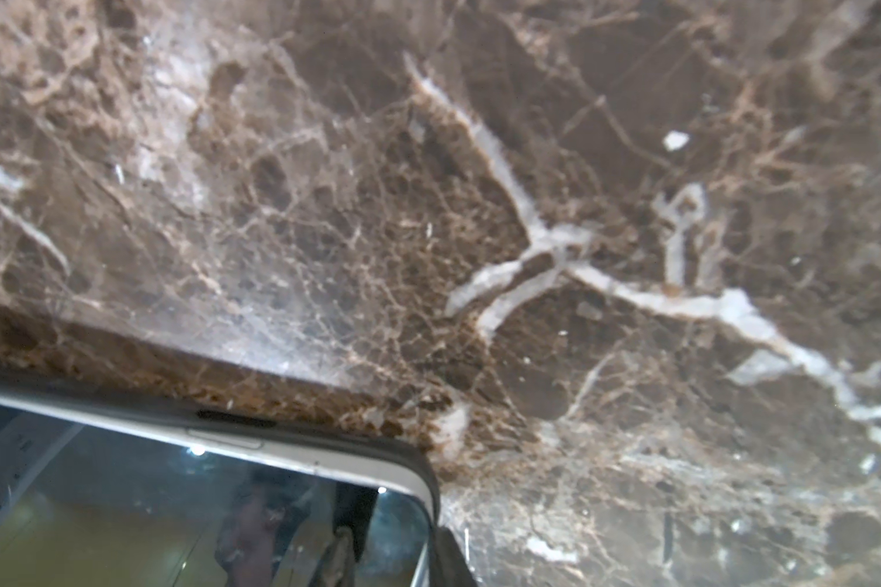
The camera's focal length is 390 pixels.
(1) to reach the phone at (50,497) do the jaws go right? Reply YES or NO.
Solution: NO
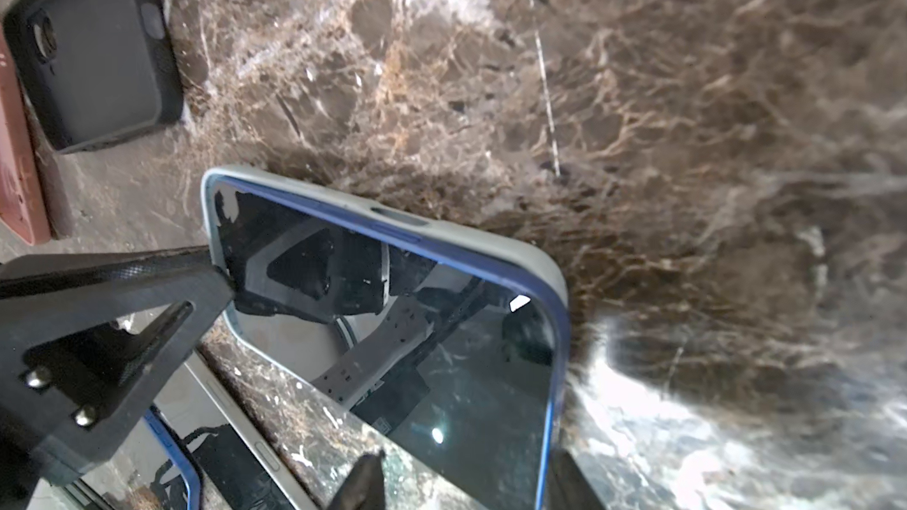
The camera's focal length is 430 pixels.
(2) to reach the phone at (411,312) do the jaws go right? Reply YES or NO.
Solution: NO
